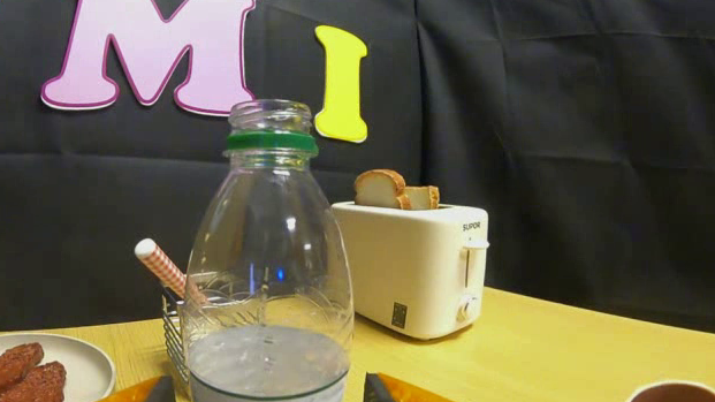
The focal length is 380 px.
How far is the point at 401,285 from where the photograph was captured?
15.78 inches

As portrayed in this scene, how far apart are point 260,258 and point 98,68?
50.8 cm

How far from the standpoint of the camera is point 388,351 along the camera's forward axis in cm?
36.4

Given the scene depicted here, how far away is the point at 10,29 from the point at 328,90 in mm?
616

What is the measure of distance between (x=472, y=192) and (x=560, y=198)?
0.259m

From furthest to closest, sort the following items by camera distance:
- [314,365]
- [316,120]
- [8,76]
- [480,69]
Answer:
[480,69]
[316,120]
[8,76]
[314,365]

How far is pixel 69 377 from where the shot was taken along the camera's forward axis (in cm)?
22.7

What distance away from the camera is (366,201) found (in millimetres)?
472

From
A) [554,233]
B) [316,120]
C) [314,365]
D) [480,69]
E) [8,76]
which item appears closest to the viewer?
[314,365]

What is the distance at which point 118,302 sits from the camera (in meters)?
0.432

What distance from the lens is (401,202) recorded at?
431mm

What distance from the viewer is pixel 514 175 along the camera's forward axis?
98.1cm

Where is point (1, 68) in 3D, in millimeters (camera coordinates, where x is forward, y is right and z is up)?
(303, -452, 226)

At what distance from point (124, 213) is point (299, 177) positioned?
0.438m

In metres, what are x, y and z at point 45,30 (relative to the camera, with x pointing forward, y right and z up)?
(0.345, -0.416, 0.300)

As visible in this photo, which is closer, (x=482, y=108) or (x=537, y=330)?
(x=537, y=330)

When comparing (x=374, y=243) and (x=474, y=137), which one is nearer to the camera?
(x=374, y=243)

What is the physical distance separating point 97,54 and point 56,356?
466 mm

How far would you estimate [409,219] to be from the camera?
393 millimetres

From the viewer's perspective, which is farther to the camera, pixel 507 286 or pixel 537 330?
pixel 507 286

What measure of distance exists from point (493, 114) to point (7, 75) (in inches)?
43.21

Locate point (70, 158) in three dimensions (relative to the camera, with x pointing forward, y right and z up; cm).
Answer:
(39.0, -37.0, 7.4)

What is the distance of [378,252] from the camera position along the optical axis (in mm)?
428
